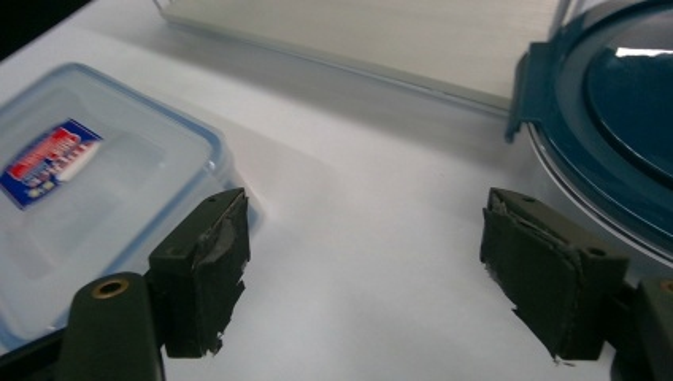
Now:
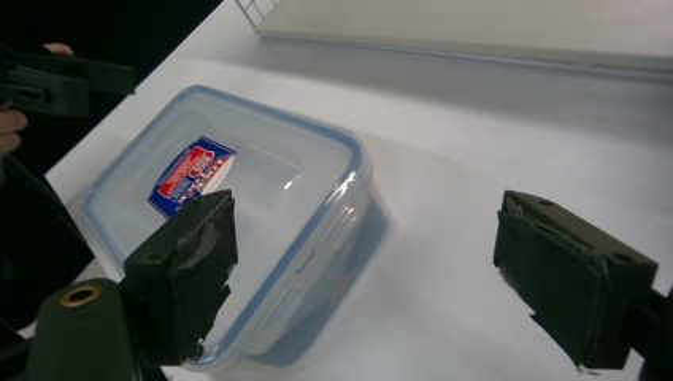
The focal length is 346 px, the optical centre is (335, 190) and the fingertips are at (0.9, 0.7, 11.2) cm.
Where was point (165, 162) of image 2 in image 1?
[23, 142]
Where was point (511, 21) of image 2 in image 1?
[390, 45]
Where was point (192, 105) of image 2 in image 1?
[66, 84]
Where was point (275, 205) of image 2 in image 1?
[137, 189]
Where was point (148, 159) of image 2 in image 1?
[4, 136]
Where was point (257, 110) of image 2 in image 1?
[133, 98]
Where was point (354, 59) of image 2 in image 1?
[256, 58]
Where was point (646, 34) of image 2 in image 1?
[481, 73]
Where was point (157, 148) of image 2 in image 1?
[18, 125]
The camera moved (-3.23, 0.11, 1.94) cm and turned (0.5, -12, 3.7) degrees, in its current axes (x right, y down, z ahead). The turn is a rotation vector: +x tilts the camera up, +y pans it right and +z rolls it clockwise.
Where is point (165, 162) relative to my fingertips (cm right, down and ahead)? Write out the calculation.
In image 1: (23, 142)
Lens distortion: small
With the camera's turn undone = (23, 142) rotated by (-0.5, 12, -3.7) degrees = (133, 167)
Shift in x = 133 - 165 = -32 px
Pixels from centre = 133 - 335 = -202 px
Depth = (focal length × move right - pixels from centre × move ahead) / shift = (346 × (-3.23) - (-202) × 1.94) / (-32) = (-1117.58 - (-391.88)) / (-32) = -725.7 / (-32) = 22.7 cm
Right of the camera = (x - centre x) × depth / focal length = (165 - 335) × 22.7 / 346 = -11.2 cm
Down from the camera = (y - centre y) × depth / focal length = (162 - 190) × 22.7 / 346 = -1.8 cm
From the fingertips = (right, down, depth) - fingertips = (-11.2, -1.8, 22.7) - (0.9, 0.7, 11.2) = (-12.1, -2.5, 11.5) cm
Between the fingers? no
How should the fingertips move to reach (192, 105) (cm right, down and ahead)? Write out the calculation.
In image 1: (66, 84)
Lens distortion: small, but the point shifts too little to triangulate reliably
Depth ≈ 24.5 cm
Right of the camera = (x - centre x) × depth / focal length = (192 - 335) × 24.5 / 346 = -10.1 cm
Down from the camera = (y - centre y) × depth / focal length = (105 - 190) × 24.5 / 346 = -6.0 cm
From the fingertips = (right, down, depth) - fingertips = (-10.1, -6.0, 24.5) - (0.9, 0.7, 11.2) = (-11.0, -6.7, 13.3) cm
Between the fingers? no
